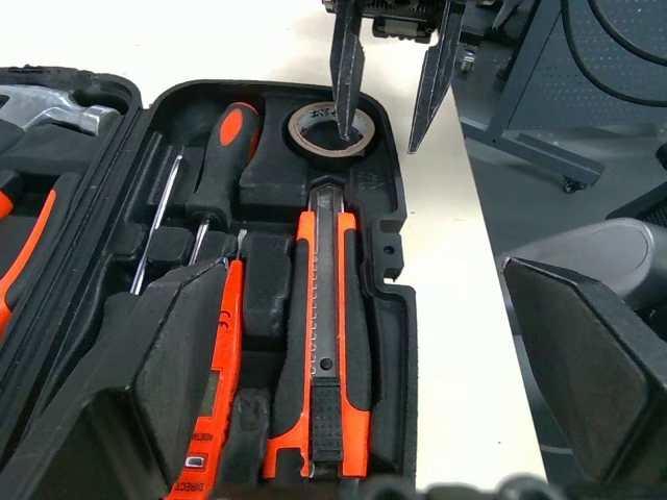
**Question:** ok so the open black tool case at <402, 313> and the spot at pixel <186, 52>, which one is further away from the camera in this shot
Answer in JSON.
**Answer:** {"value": "spot at pixel <186, 52>"}

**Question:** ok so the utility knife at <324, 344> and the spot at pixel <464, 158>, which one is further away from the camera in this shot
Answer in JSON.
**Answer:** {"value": "spot at pixel <464, 158>"}

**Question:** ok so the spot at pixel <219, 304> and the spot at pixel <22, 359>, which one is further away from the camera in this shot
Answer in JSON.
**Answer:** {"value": "spot at pixel <22, 359>"}

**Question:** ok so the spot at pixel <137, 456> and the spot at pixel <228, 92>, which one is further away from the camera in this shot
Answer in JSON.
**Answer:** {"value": "spot at pixel <228, 92>"}

